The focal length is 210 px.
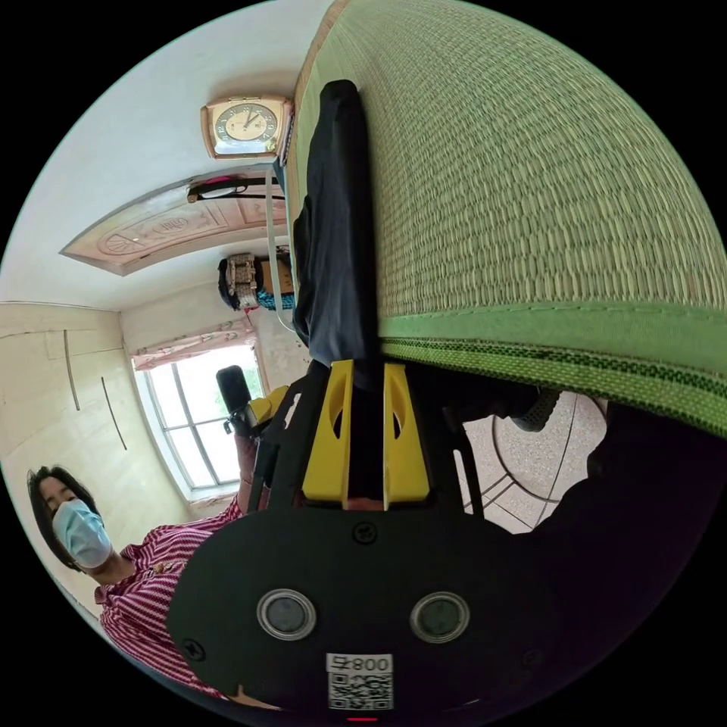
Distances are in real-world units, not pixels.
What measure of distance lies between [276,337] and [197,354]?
4.123 feet

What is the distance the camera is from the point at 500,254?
0.248ft

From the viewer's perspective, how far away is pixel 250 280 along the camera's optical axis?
79.15 inches

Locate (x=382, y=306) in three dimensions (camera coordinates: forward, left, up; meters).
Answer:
(0.182, -0.012, 0.056)

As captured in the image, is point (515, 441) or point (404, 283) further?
point (515, 441)

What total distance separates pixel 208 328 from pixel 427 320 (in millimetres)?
3453

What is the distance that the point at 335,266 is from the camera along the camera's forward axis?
24.0 centimetres

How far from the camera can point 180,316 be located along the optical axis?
7.757 ft

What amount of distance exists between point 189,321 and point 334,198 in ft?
11.305

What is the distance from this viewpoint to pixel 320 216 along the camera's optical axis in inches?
11.22

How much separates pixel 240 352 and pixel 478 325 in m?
3.495

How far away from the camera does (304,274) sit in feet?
1.337

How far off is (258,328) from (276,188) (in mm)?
2202

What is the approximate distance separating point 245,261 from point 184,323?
153.7cm

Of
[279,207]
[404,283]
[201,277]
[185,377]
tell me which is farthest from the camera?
[185,377]

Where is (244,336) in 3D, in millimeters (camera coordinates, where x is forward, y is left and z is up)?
(2751, 1789, 481)

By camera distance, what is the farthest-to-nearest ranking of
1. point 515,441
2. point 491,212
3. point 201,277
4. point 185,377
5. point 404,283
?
point 185,377 > point 201,277 > point 515,441 > point 404,283 > point 491,212

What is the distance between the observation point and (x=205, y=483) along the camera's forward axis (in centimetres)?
323.6

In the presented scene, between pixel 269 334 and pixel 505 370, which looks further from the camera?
pixel 269 334

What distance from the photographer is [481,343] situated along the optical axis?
0.097 meters

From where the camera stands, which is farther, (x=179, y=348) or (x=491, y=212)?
(x=179, y=348)

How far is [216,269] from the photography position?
212.9 centimetres

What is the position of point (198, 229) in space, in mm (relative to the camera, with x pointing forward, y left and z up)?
(1300, 1547, 1277)
